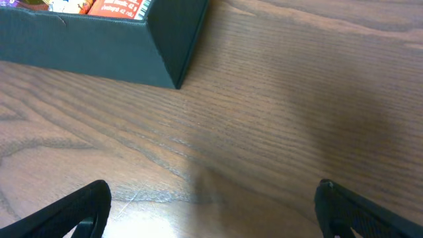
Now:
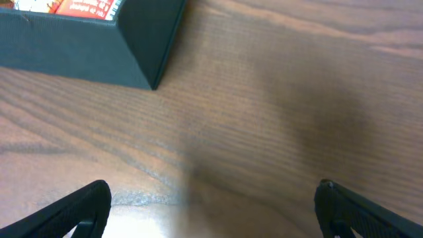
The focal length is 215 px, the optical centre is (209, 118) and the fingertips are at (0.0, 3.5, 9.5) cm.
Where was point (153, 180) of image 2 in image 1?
[176, 177]
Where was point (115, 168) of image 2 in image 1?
[140, 165]
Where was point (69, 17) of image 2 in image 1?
[101, 17]
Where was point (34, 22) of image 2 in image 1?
[69, 23]
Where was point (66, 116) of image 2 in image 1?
[94, 113]
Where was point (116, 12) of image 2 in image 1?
[146, 12]
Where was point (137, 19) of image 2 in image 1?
[164, 19]
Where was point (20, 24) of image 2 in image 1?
[56, 25]
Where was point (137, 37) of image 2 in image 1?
[164, 36]
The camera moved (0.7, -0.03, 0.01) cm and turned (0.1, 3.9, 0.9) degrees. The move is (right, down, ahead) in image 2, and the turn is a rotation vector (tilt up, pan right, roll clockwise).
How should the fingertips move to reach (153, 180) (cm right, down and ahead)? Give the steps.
Match in image 1: (176, 177)
Lens distortion: small
Corrected for the turn = (176, 177) rotated by (-0.1, -3.9, -0.9) degrees = (162, 179)
Shift in x = 162 - 153 = 9 px, too small to triangulate
Depth by eye ≈ 16.2 cm
Right of the camera = (x - centre x) * depth / focal length = (153 - 209) * 16.2 / 215 = -4.2 cm
Down from the camera = (y - centre y) * depth / focal length = (180 - 118) * 16.2 / 215 = 4.7 cm
Offset = (right, down, depth) - fingertips = (-4.2, 4.7, 16.2) - (0.0, 3.5, 9.5) = (-4.2, 1.2, 6.7) cm
Between the fingers? no
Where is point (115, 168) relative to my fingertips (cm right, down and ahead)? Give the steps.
Match in image 1: (140, 165)
Lens distortion: small
Corrected for the turn = (140, 165) rotated by (-0.1, -3.9, -0.9) degrees = (124, 168)
Shift in x = 124 - 115 = 9 px, too small to triangulate
Depth by eye ≈ 16.7 cm
Right of the camera = (x - centre x) * depth / focal length = (115 - 209) * 16.7 / 215 = -7.3 cm
Down from the camera = (y - centre y) * depth / focal length = (168 - 118) * 16.7 / 215 = 3.9 cm
Offset = (right, down, depth) - fingertips = (-7.3, 3.9, 16.7) - (0.0, 3.5, 9.5) = (-7.3, 0.4, 7.2) cm
Between the fingers? no
